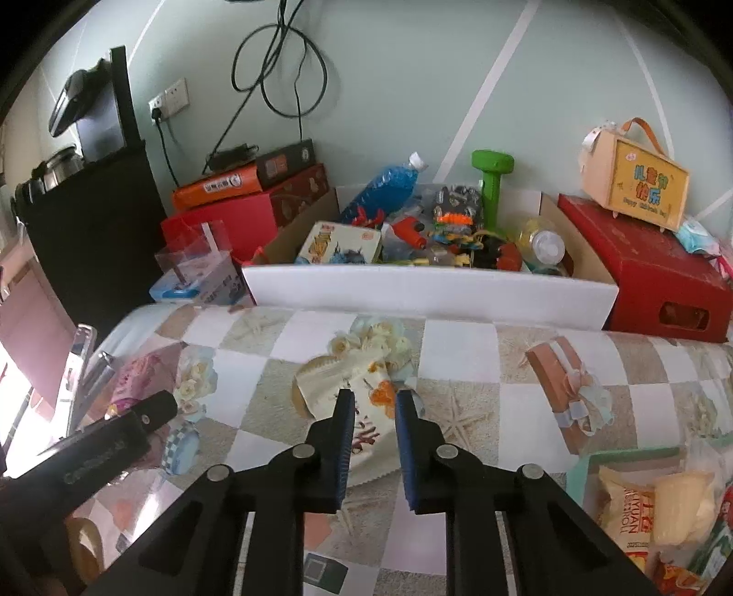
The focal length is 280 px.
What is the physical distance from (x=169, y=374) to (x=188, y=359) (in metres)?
0.094

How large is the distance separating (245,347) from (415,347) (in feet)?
0.497

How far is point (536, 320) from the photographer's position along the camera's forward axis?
9.50 inches

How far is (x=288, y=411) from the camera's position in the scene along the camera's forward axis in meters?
0.196

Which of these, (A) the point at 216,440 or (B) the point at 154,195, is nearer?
(A) the point at 216,440

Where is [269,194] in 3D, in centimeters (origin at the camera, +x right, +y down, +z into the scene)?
(-14.6, -18.5, 35.9)

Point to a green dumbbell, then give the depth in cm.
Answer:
(493, 184), 39.8 cm

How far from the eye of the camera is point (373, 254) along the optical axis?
1.196 feet

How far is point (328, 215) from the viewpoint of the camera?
0.507 m

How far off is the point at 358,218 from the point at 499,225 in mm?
260

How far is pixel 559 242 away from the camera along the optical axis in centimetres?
26.4

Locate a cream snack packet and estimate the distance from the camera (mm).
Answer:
(367, 413), 170 mm

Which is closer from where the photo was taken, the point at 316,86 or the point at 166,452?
the point at 166,452

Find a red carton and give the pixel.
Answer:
(642, 266)

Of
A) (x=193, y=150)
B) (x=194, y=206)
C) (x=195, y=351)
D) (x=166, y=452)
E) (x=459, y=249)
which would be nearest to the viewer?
(x=166, y=452)

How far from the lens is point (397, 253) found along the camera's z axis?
39.2cm

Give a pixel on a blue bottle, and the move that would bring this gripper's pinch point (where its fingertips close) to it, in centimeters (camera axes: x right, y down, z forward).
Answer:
[390, 188], offset (3.1, -25.7, 29.7)

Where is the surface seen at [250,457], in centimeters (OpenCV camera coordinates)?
(-8.5, 9.4, 17.0)

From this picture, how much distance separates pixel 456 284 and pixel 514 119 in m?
0.373

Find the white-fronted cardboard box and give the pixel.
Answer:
(426, 294)

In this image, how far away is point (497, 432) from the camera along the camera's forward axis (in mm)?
163

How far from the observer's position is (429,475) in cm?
6.8

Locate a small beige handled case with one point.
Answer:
(637, 184)
